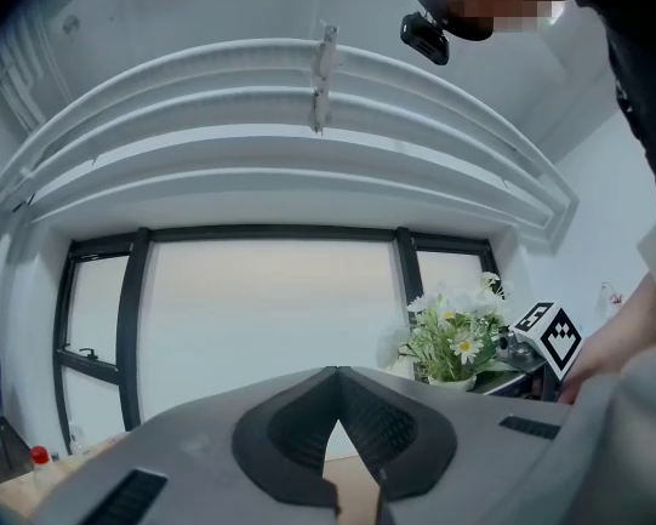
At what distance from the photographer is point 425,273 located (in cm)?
110.8

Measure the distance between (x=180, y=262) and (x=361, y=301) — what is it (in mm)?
1078

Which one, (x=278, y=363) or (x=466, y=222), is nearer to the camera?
(x=278, y=363)

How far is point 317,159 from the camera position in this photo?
895mm

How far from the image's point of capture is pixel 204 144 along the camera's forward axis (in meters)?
0.721

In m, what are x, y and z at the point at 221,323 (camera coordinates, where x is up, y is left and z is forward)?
(-0.303, 0.549, 0.834)

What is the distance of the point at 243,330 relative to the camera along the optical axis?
841 mm

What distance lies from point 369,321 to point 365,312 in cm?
5.8

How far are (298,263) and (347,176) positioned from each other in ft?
1.766

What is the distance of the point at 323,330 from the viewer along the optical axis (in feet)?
2.987

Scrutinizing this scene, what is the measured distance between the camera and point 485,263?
4.063 ft

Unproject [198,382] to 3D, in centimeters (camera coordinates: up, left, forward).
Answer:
(-59.0, 66.1, 69.9)

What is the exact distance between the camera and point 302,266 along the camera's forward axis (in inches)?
40.17

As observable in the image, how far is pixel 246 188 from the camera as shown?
773 millimetres

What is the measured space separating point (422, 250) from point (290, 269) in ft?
2.857

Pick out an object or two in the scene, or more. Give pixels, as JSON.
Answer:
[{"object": "flowers", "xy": [457, 331]}]

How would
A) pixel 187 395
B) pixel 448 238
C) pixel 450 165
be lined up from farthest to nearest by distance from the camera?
pixel 448 238 > pixel 450 165 > pixel 187 395
